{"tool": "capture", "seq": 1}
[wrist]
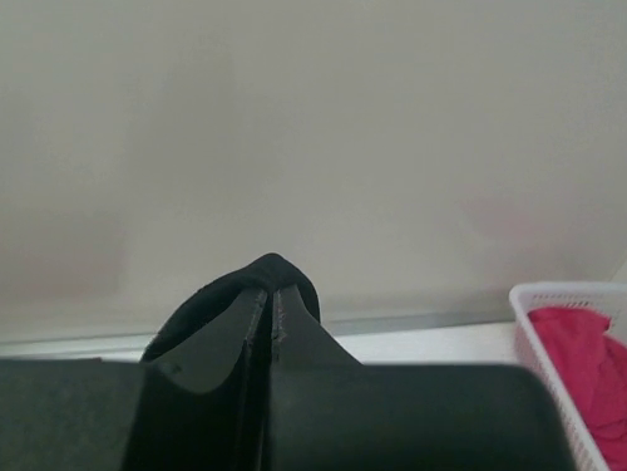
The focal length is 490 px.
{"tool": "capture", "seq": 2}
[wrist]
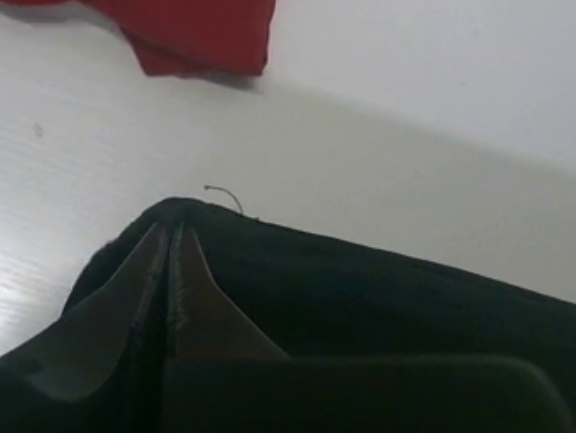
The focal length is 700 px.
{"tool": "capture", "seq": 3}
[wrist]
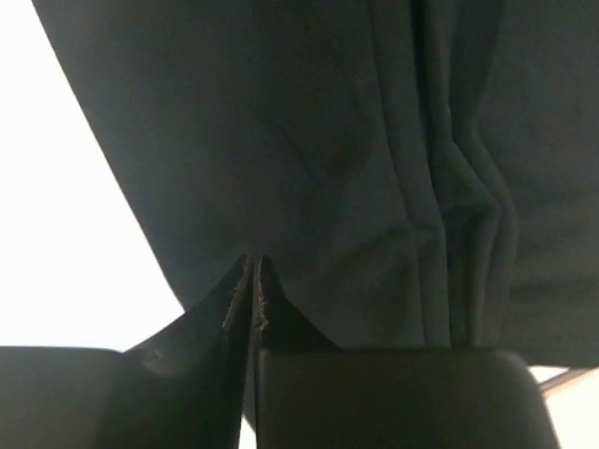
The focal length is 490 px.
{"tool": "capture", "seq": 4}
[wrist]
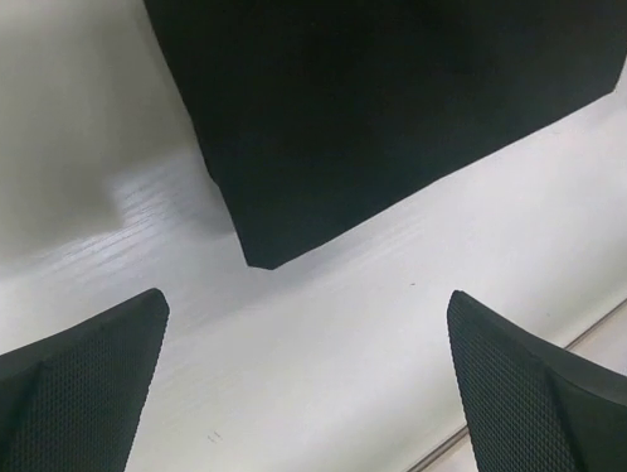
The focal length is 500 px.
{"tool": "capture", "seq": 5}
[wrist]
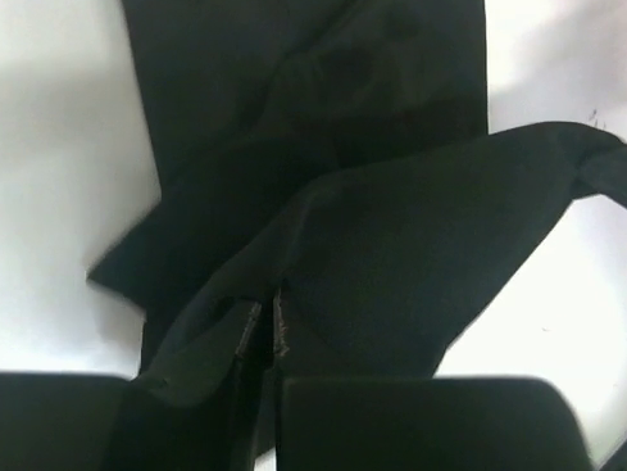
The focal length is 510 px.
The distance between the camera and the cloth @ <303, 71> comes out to 22.8 cm.
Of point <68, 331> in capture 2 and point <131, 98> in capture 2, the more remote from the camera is point <131, 98> in capture 2.
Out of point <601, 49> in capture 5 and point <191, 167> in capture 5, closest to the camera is point <191, 167> in capture 5.
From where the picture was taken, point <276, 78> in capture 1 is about 52.5 cm away.
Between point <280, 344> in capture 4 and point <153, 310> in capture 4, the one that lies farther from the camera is point <280, 344> in capture 4.
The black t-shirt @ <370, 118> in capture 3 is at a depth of 15.1 cm.
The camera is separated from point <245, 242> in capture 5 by 22.4 cm.
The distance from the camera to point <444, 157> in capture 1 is 64.2 cm.
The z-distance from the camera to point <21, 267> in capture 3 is 15.7 cm.
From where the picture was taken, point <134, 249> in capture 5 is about 20.4 cm away.
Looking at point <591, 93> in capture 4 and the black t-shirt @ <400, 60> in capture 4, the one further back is point <591, 93> in capture 4.
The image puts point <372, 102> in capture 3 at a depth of 14.8 cm.
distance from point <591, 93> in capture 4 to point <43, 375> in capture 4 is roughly 27.5 cm
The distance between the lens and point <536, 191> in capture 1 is 71.5 cm.
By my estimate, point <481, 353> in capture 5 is 37.9 cm from the camera.
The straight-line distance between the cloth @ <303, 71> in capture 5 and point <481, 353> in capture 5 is 25.7 cm.
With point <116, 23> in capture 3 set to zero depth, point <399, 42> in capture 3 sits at 2.2 cm.
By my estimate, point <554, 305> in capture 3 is 23.1 cm from the camera.
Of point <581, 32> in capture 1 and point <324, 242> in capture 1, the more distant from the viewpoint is point <324, 242> in capture 1.
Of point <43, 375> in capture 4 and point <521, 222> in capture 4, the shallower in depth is point <43, 375> in capture 4.
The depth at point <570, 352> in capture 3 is 25.5 cm.
